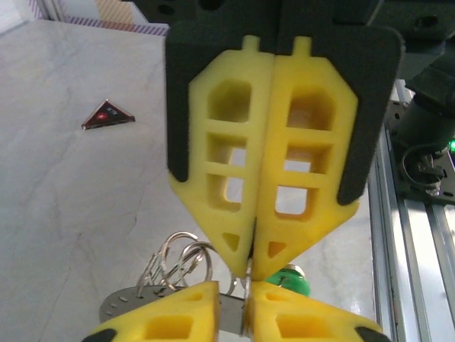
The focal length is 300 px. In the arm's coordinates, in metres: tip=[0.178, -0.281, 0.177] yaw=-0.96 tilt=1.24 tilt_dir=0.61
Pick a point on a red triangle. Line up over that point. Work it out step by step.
Red triangle: at (107, 114)
Going straight down, the gripper lands at: (233, 297)
Gap right in the image ~ -0.170 m
Gap up in the image ~ 0.323 m
Image right, in the arm's axes = (cos(yaw), sin(yaw)) = (cos(-0.96), sin(-0.96)) = (0.574, -0.819)
Image up, in the arm's axes = (-sin(yaw), cos(yaw)) = (0.819, 0.574)
Move = gap right * image right + gap up * image up = -0.170 * (0.574, -0.819) + 0.323 * (0.819, 0.574) = (0.167, 0.325) m
New position = tip + move = (0.178, -0.281) + (0.167, 0.325) = (0.345, 0.044) m
Distance to move = sqrt(0.167**2 + 0.325**2) = 0.365 m
Lined up before moving (within 0.02 m)? 0.365 >= 0.02, so no
